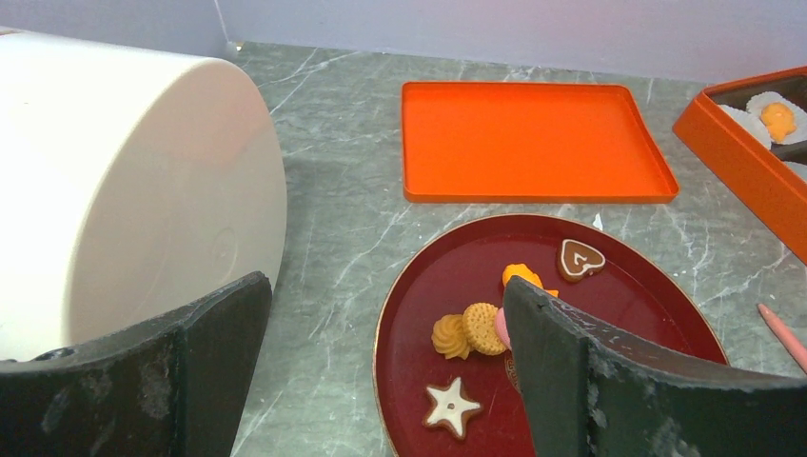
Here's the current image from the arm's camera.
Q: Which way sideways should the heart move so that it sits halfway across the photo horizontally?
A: Left
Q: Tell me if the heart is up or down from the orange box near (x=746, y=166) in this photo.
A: Down
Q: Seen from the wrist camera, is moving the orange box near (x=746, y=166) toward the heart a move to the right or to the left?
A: Left
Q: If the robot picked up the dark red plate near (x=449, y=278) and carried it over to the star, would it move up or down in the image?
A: Down
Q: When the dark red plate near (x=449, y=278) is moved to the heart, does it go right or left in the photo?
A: Right
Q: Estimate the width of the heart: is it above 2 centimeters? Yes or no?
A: Yes
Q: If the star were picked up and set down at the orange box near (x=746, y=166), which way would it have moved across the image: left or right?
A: Right
